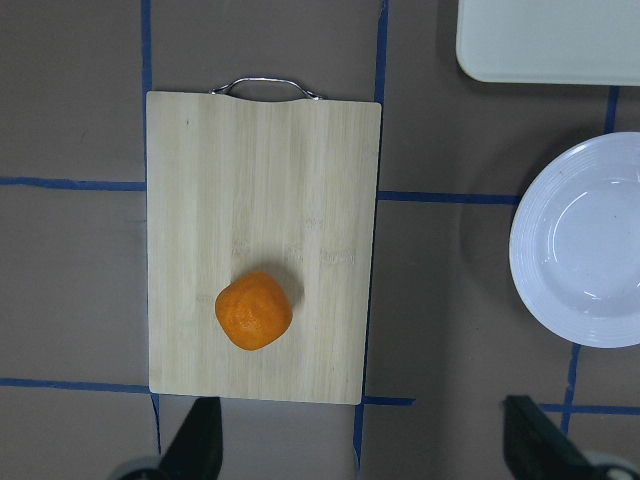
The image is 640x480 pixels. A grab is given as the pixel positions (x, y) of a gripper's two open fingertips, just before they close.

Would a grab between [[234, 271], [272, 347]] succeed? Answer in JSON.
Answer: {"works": true}

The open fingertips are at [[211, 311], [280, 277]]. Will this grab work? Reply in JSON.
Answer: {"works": true}

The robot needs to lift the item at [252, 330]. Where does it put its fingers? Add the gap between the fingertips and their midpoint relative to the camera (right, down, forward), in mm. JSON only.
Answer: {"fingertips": [[217, 327], [293, 290]], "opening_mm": 88, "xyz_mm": [-74, 72, 477]}

